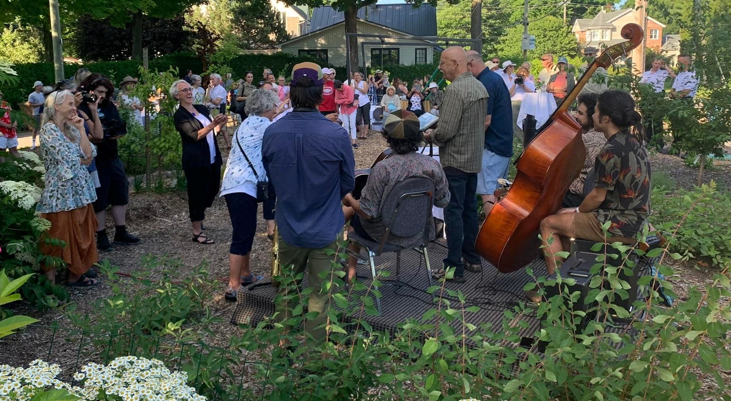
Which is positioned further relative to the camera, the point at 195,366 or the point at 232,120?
the point at 232,120

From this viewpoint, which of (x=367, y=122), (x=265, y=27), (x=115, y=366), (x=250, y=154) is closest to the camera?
(x=115, y=366)

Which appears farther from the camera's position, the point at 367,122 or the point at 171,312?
the point at 367,122

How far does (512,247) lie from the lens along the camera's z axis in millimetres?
4443

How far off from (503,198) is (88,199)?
11.5 ft

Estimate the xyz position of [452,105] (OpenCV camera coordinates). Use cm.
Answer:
(66, -72, 482)

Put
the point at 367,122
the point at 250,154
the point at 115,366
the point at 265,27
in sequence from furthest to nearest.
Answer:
the point at 265,27
the point at 367,122
the point at 250,154
the point at 115,366

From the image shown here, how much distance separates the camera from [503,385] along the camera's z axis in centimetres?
256

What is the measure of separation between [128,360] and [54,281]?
3398mm

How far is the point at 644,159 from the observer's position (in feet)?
13.1

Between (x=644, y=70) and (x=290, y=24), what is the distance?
58.5m

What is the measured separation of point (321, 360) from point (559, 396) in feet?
3.33

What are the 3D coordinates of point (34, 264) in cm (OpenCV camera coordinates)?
(-257, 49, 485)

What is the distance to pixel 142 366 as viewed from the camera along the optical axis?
2191 mm

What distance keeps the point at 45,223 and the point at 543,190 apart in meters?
3.77

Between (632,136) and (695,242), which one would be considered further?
(695,242)

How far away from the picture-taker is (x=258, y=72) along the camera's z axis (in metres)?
33.6

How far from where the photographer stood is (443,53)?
5.00 metres

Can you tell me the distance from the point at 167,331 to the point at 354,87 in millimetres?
13482

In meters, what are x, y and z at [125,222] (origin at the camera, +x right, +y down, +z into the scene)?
(-2.75, 0.25, 7.19)

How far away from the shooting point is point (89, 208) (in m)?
5.58

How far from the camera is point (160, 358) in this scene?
120 inches

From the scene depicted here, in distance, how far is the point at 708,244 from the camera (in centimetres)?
543
